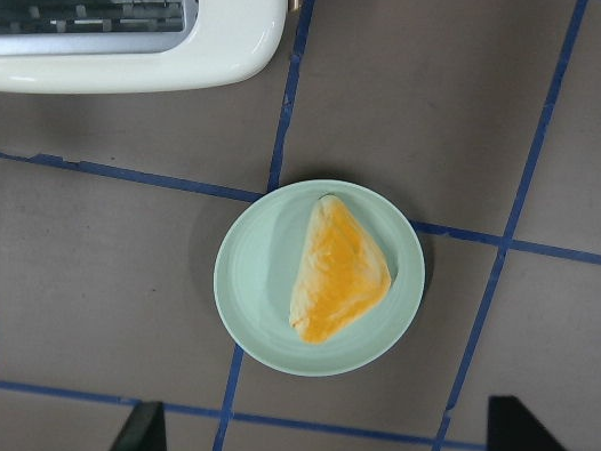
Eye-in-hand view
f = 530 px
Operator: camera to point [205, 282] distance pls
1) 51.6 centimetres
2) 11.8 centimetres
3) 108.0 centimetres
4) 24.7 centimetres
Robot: 1
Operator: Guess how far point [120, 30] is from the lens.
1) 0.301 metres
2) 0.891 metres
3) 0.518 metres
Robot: 1
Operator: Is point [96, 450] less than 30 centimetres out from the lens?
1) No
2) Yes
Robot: 1
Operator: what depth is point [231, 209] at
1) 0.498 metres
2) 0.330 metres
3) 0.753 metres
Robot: 1
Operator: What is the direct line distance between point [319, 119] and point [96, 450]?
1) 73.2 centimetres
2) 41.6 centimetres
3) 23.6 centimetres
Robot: 2
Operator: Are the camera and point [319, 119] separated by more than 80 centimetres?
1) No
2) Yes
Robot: 1
